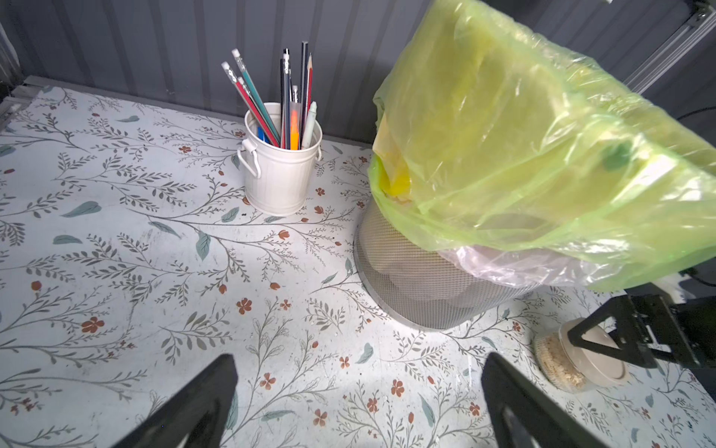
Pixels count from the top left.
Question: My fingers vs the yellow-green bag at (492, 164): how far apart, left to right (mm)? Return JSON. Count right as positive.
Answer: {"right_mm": 78}

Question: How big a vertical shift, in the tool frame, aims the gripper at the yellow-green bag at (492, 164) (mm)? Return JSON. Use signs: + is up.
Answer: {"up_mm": 51}

